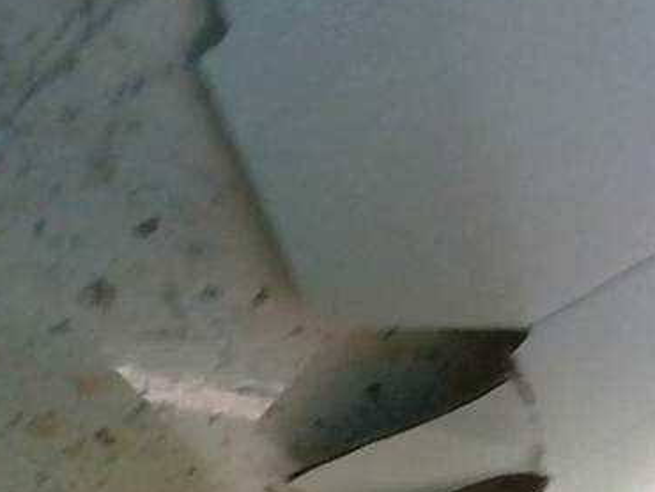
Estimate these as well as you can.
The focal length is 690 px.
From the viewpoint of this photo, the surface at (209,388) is 0.089 m away.
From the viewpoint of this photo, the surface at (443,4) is 0.081 m away.
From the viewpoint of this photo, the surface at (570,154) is 0.096 m away.
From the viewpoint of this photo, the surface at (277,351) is 0.091 m away.
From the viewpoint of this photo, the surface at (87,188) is 0.074 m away.
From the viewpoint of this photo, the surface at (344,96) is 0.081 m away.
